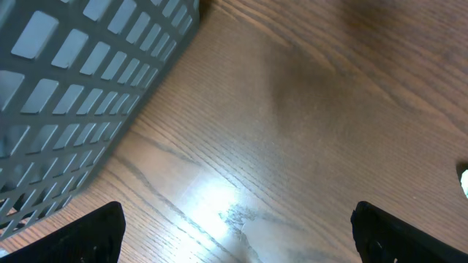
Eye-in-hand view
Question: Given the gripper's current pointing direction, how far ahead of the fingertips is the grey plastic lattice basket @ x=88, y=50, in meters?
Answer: 0.097 meters

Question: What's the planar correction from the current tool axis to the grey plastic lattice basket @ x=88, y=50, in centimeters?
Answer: 9.9 centimeters to the left and 5.2 centimeters up

